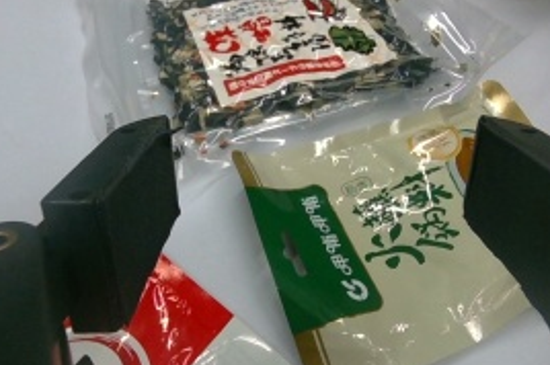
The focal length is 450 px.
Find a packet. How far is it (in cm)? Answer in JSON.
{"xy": [397, 290], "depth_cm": 21.3}
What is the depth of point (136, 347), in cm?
19.3
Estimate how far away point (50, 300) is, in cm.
6.1
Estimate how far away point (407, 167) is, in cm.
24.9
